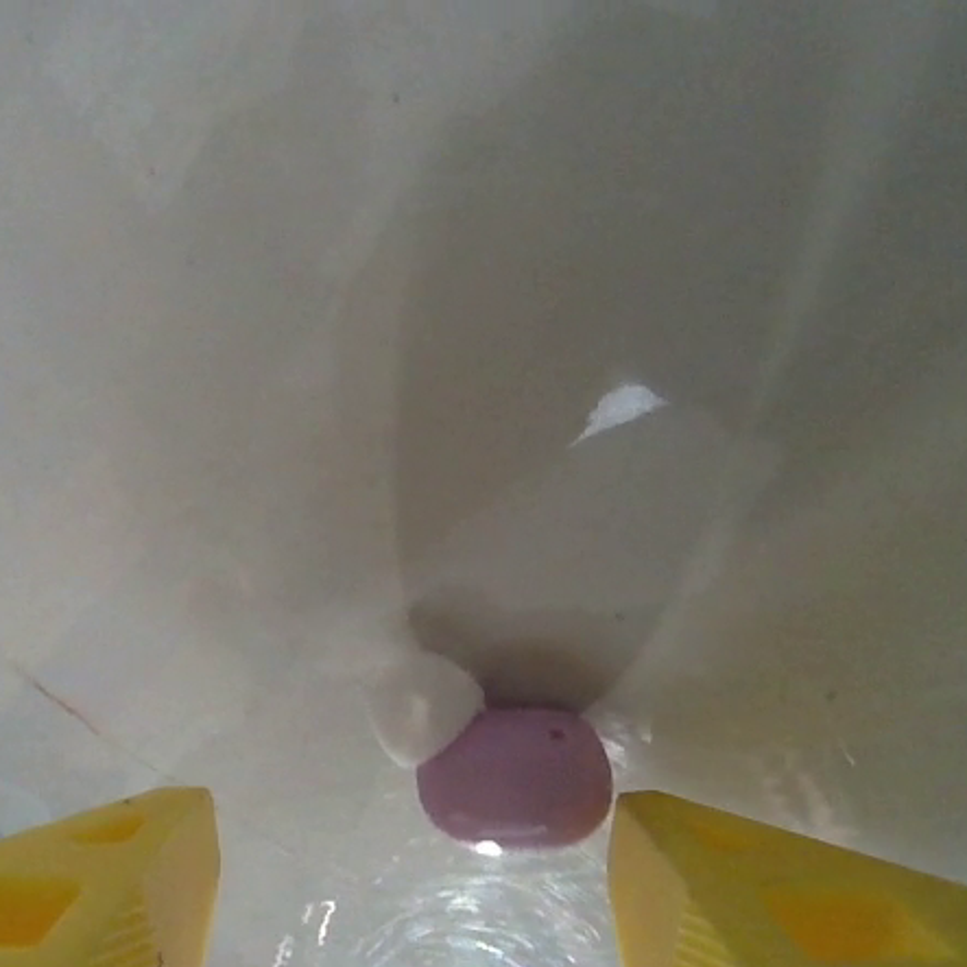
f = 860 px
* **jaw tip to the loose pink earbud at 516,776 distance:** 1.5 centimetres
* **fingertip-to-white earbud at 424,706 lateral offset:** Right by 0.1 centimetres
